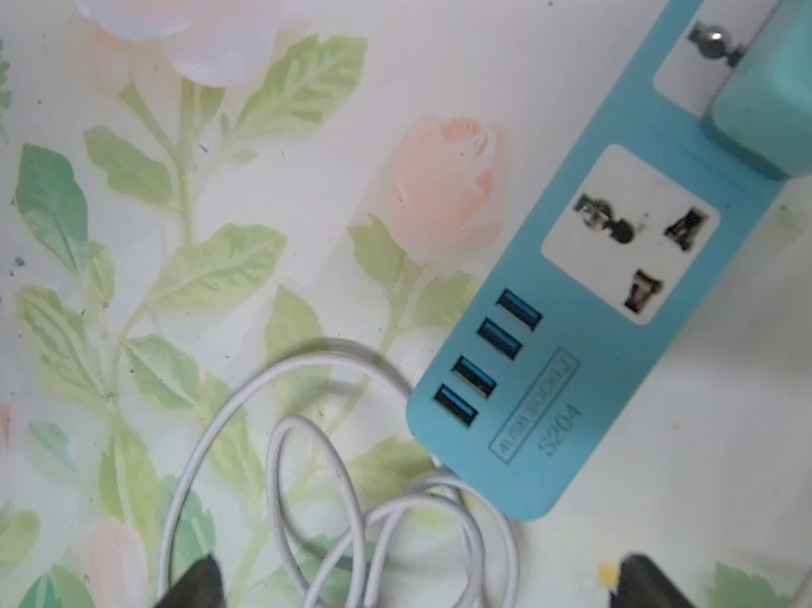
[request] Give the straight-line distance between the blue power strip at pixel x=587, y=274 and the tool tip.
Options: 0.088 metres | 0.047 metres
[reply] 0.088 metres
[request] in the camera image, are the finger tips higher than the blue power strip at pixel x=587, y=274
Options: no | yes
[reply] no
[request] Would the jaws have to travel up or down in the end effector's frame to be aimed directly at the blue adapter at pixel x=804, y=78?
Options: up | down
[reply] up
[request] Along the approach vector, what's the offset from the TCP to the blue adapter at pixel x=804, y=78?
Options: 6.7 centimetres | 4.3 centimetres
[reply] 4.3 centimetres
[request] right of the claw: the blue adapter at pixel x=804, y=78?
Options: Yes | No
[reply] Yes
